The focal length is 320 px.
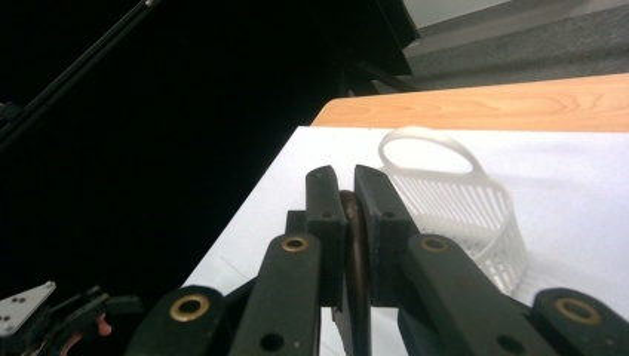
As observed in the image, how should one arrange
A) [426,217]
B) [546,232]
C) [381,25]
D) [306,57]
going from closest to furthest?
1. [546,232]
2. [426,217]
3. [381,25]
4. [306,57]

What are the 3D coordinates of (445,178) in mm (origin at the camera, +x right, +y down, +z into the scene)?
(108, 1, 264)

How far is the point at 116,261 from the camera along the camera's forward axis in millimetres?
1051

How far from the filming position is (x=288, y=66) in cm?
142.0

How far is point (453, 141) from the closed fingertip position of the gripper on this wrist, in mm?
148

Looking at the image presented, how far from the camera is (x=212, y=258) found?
56.9 centimetres

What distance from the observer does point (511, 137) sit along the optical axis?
0.353m

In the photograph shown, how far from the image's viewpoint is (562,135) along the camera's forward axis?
318mm

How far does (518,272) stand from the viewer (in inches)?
9.76

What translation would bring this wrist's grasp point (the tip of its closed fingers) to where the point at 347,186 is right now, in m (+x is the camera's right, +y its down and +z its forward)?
(0.040, 0.006, 0.355)

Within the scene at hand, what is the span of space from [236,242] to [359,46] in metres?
1.217

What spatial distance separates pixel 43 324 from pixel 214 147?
0.924m

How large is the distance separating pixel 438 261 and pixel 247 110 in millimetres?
1311

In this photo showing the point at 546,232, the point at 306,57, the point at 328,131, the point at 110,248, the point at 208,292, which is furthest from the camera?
the point at 306,57

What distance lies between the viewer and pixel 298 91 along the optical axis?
1.468 m

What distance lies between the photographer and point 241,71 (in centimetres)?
128.1

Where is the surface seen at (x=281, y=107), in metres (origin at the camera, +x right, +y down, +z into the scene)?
(-0.144, -0.307, 1.418)

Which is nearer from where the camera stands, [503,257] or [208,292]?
[208,292]

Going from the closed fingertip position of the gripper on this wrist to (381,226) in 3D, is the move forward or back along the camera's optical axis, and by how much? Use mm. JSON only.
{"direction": "back", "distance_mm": 34}

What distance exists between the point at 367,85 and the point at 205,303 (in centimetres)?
167.1

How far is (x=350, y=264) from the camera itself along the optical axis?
84mm

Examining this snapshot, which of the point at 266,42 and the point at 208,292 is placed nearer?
the point at 208,292

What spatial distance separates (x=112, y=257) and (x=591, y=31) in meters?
1.871

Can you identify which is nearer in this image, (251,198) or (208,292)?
(208,292)

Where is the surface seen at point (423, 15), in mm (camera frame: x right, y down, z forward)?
(638, -942, 1865)

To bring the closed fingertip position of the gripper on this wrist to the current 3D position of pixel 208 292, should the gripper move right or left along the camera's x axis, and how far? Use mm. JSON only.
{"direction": "left", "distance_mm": 29}

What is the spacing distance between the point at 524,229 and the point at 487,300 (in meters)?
0.283
